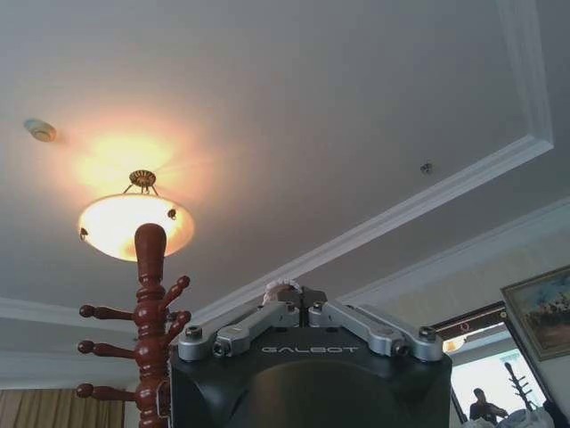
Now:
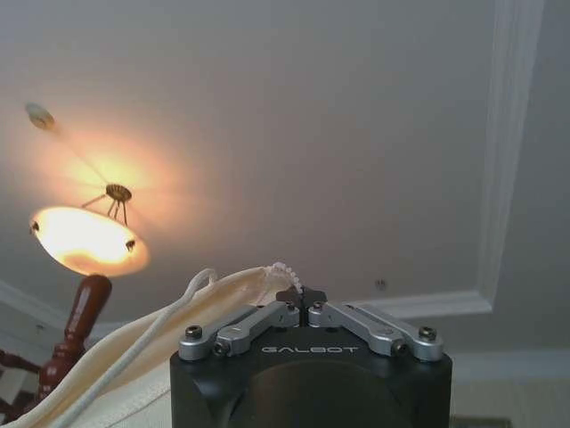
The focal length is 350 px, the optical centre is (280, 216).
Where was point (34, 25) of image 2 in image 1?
out of view
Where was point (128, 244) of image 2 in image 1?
[170, 215]
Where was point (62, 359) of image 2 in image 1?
[147, 300]
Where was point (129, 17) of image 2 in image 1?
out of view
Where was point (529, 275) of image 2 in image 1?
out of view
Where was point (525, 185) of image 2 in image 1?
out of view
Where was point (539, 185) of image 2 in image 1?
out of view
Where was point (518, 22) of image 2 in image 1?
out of view
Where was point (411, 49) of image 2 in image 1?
out of view
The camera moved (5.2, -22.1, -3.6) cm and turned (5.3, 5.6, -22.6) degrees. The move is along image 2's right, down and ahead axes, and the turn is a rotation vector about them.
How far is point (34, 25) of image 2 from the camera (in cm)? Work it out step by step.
Match in image 1: out of view, so can't triangulate
Depth by eye ≈ 125.2 cm
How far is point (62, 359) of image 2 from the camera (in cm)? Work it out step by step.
Match in image 1: (147, 300)
Lens distortion: small
Without the rotation = (147, 300) rotated by (-5.3, -5.6, 22.6) degrees = (73, 270)
Disparity in y = 270 - 359 = -89 px
Pixels from centre = 270 - 216 = 54 px
Depth = (focal length · move down - pixels from centre · move ahead) / disparity = (350 · (-22.1) - 54 · (-3.6)) / (-89) = (-7735 - (-194.4)) / (-89) = -7540.6 / (-89) = 84.7 cm
